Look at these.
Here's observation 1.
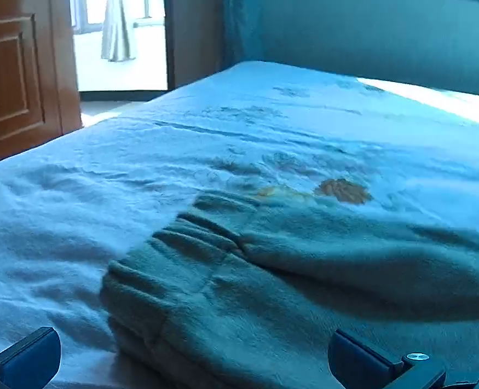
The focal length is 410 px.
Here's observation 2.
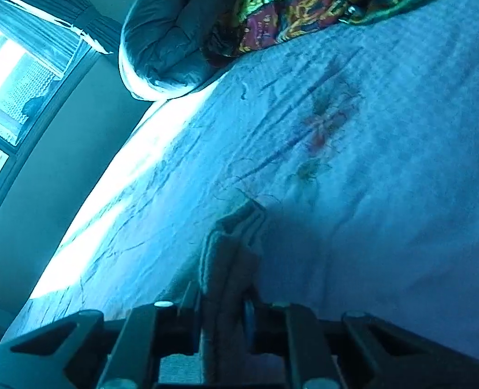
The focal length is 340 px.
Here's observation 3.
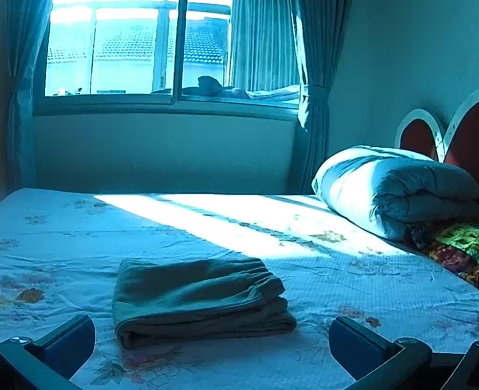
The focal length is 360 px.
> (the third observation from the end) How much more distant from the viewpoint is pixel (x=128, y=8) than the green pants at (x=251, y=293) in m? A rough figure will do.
The depth of pixel (x=128, y=8) exceeds that of the green pants at (x=251, y=293) by 3.1 meters.
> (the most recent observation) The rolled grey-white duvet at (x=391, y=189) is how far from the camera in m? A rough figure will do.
In camera coordinates, the rolled grey-white duvet at (x=391, y=189) has a depth of 1.1 meters.
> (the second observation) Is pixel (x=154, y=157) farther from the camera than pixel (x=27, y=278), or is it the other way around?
Between pixel (x=154, y=157) and pixel (x=27, y=278), the one lying at greater depth is pixel (x=27, y=278).
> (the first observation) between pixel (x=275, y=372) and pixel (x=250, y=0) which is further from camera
Of the pair pixel (x=275, y=372) and pixel (x=250, y=0), the one farther out is pixel (x=250, y=0).
